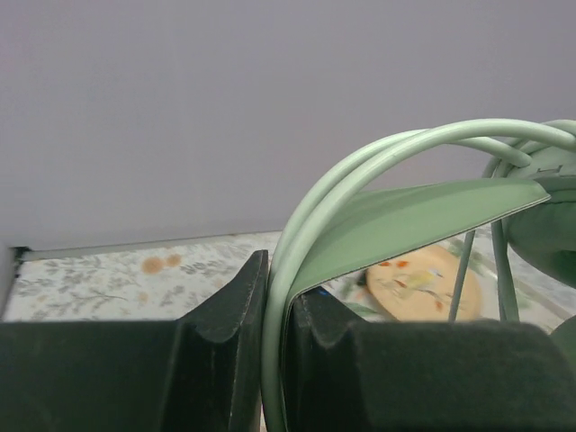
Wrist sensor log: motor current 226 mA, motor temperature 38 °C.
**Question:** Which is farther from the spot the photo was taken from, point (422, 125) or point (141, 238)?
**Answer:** Comparing point (141, 238) and point (422, 125), the more distant object is point (141, 238).

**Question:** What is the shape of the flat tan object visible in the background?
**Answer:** The flat tan object is round.

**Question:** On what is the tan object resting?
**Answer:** On a floral-patterned surface

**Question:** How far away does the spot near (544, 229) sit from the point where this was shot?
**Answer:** The depth of the spot near (544, 229) is 0.142 m.

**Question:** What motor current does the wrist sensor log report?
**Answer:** The reported motor current is 226 mA.

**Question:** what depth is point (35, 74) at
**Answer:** Point (35, 74) sits 0.443 m from the camera.

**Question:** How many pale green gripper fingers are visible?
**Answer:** Two fingers

